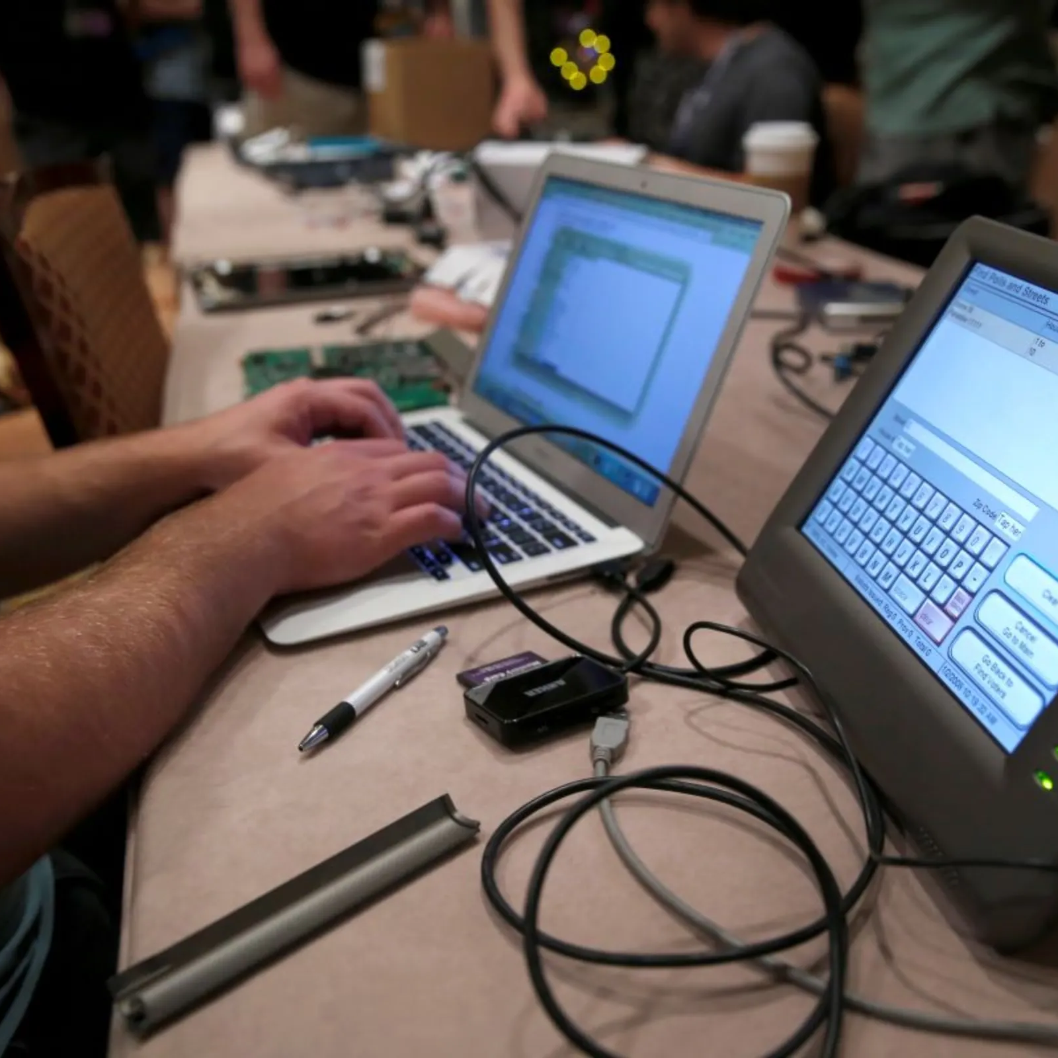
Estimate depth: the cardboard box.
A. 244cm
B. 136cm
A.
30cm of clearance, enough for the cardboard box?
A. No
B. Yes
B.
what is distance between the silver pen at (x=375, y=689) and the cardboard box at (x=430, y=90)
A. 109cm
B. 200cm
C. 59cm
B.
